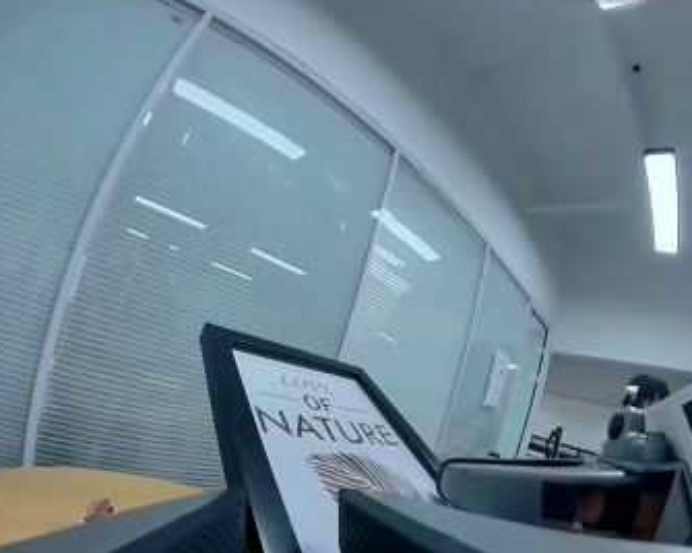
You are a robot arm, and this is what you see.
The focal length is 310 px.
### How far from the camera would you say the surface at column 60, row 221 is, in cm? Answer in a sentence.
The estimated depth of the surface at column 60, row 221 from the camera is 73.4cm.

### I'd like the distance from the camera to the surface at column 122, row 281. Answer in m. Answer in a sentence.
In this image, the depth of the surface at column 122, row 281 is roughly 0.853m.

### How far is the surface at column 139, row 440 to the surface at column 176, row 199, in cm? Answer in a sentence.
In the real scene, the surface at column 139, row 440 and the surface at column 176, row 199 are separated by 85.6cm, point to point.

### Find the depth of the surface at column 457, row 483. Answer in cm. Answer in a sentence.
The range from the camera to the surface at column 457, row 483 is 15.2cm.

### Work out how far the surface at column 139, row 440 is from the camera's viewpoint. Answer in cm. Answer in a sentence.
From the viewpoint of this photo, the surface at column 139, row 440 is 82.0cm away.

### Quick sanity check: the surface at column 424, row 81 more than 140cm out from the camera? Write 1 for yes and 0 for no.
1

